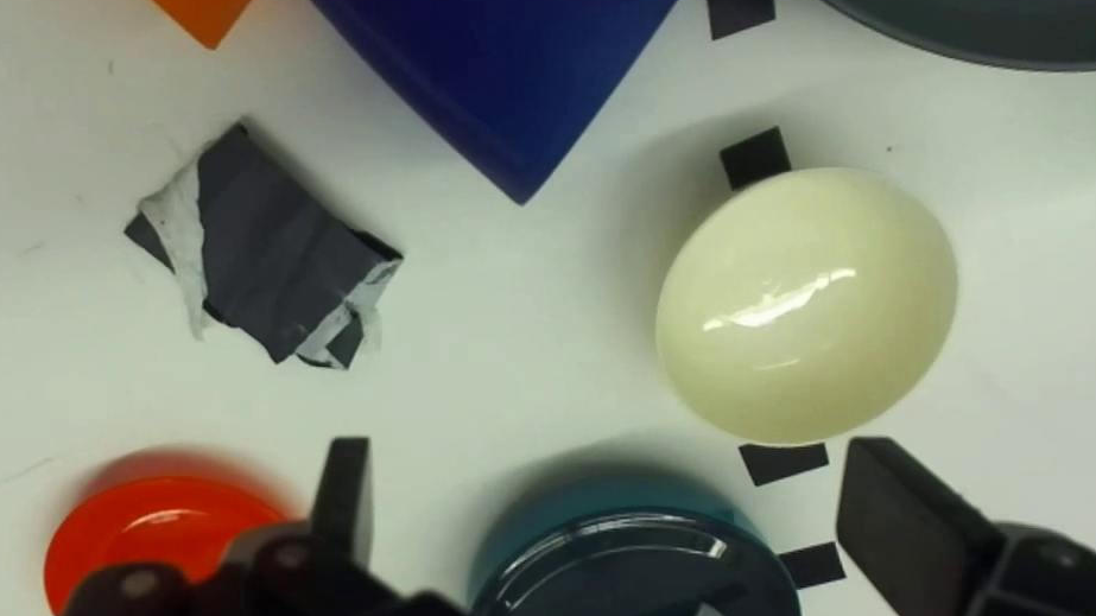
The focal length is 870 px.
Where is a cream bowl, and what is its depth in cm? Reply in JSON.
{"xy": [809, 305], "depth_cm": 25.8}
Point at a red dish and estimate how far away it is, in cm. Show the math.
Position in the image: (163, 537)
Opposite edges: (44, 562), (273, 501)
Apparent span = sqrt((273 - 44)^2 + (562 - 501)^2) = 237 px
Real span ≈ 8.3 cm
Depth = focal length * real span / apparent span = 870 * 8.3 / 237 = 30.5 cm
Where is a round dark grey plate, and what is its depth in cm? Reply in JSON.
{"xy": [1012, 8], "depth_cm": 22.3}
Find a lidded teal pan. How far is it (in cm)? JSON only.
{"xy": [644, 590], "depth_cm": 28.7}
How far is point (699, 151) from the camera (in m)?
0.256
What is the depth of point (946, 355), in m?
0.283
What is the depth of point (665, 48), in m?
0.244
